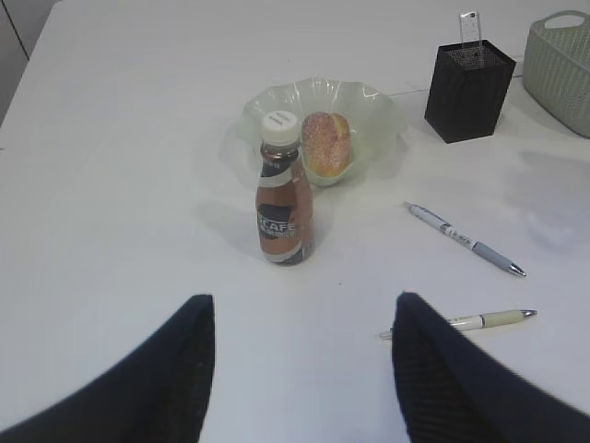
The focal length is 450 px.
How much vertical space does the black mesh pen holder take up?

4.2 inches

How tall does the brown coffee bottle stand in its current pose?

6.5 inches

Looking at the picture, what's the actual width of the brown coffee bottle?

1.9 inches

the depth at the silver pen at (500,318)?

16.7 inches

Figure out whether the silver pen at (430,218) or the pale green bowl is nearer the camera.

the silver pen

